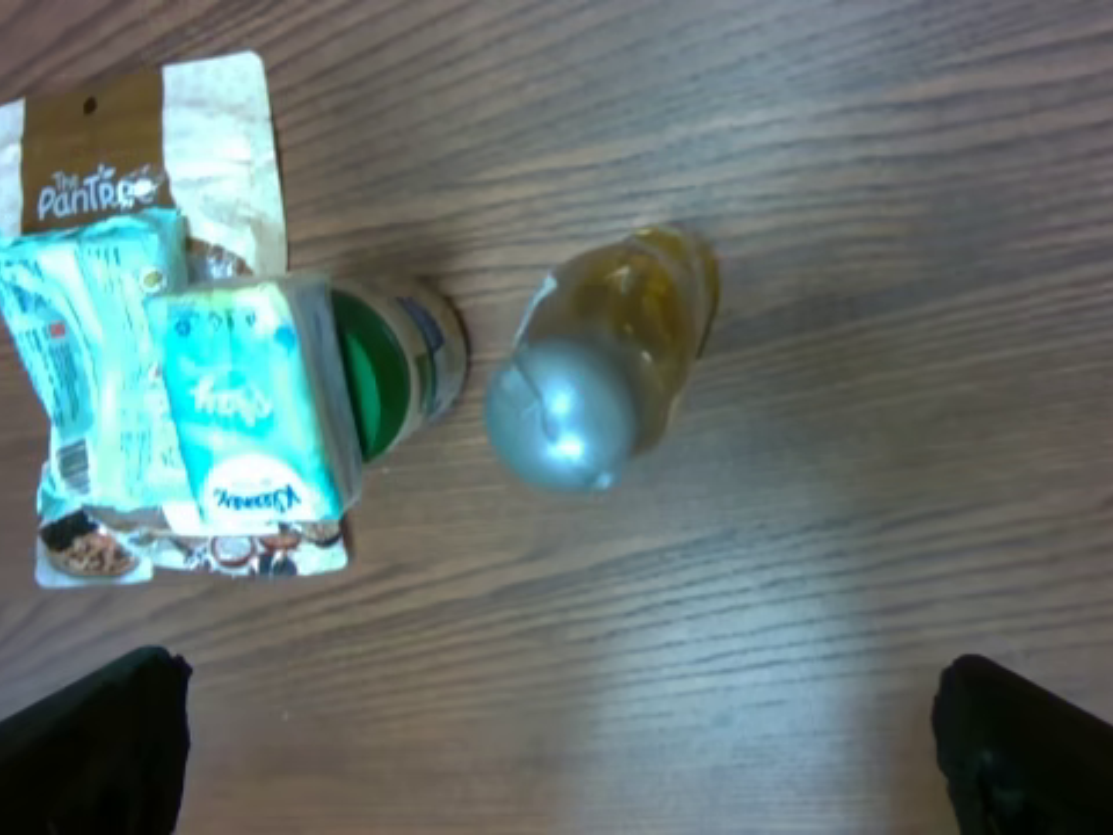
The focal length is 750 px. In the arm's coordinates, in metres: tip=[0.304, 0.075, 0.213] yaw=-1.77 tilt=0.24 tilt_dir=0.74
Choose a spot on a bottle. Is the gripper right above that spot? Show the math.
Bottle: pixel (587, 386)
Where the gripper would land: (689, 349)
Error right in the image ≈ -0.010 m
Error up in the image ≈ 0.024 m (measured parallel to the ground, though from here the point appears below the landing spot)
Image right, in the arm's axes = (cos(yaw), sin(yaw)) = (cos(-1.77), sin(-1.77)) = (-0.198, -0.980)
Image up, in the arm's axes = (-sin(yaw), cos(yaw)) = (0.980, -0.198)
Move = error right * image right + error up * image up = -0.010 * (-0.198, -0.980) + 0.024 * (0.980, -0.198) = (0.025, 0.005) m
New position = tip + move = (0.304, 0.075) + (0.025, 0.005) = (0.329, 0.080) m
Distance to move = sqrt(0.025^2 + 0.005^2) = 0.025 m
Lined up (within 0.02 m)? 0.025 >= 0.02, so no
